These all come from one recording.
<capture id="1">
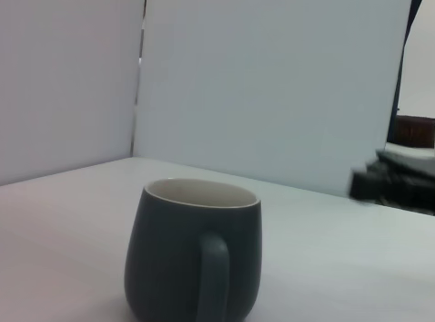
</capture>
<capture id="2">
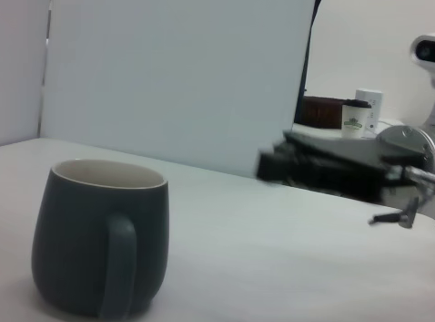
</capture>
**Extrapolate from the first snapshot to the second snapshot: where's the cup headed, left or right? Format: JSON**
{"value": "left"}

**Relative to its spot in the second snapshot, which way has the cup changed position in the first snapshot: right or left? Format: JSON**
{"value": "right"}

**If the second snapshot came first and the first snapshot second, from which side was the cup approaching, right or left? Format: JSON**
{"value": "left"}

